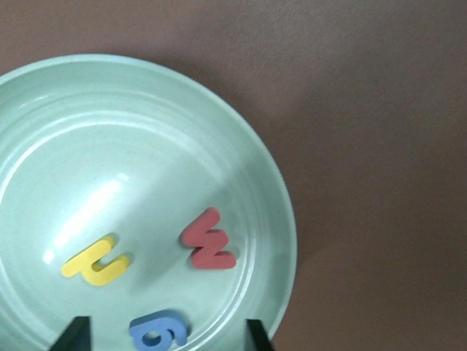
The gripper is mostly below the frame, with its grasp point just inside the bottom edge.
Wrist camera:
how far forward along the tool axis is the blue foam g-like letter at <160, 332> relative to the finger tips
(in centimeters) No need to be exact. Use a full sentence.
To be level with the blue foam g-like letter at <160, 332>, the gripper must still advance 4 centimeters.
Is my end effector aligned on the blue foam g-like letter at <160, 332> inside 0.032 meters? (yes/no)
Yes.
